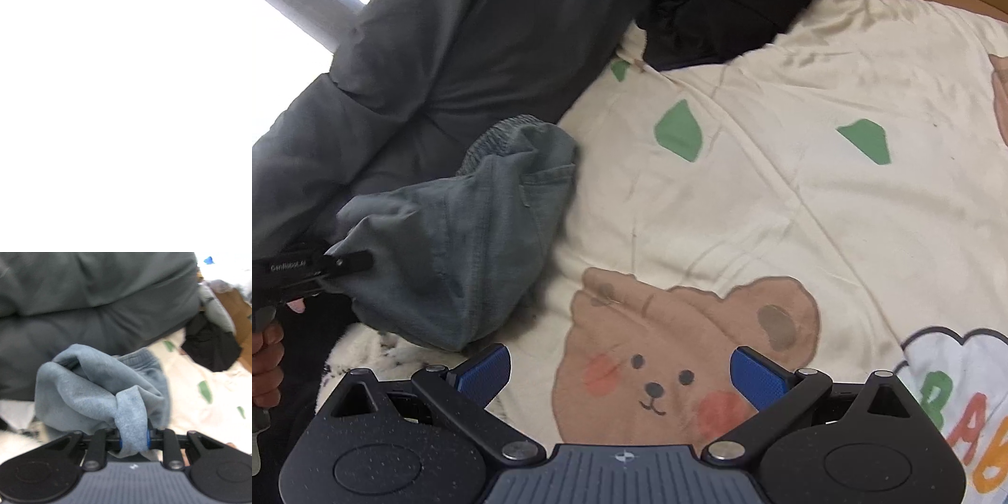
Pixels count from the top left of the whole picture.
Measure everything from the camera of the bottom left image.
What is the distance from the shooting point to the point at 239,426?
0.351 meters

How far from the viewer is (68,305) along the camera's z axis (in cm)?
23.1

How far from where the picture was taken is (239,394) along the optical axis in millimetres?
430

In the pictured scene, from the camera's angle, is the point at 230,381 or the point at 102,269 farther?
the point at 230,381

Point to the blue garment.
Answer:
(100,388)

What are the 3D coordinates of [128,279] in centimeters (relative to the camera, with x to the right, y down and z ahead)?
(0.2, -22.5, 27.1)

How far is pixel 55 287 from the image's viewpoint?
0.194 meters

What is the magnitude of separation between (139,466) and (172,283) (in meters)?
0.449

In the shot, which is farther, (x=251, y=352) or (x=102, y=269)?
(x=251, y=352)

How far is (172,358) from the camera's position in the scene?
0.472m

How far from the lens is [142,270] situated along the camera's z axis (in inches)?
10.89

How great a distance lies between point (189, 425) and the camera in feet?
1.119

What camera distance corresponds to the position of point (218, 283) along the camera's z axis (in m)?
0.481

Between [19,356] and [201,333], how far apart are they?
1.876 ft

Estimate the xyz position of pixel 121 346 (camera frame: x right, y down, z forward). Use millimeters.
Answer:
(-12, -82, 376)

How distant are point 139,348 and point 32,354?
0.305 m

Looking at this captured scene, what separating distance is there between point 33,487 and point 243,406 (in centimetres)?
60.8
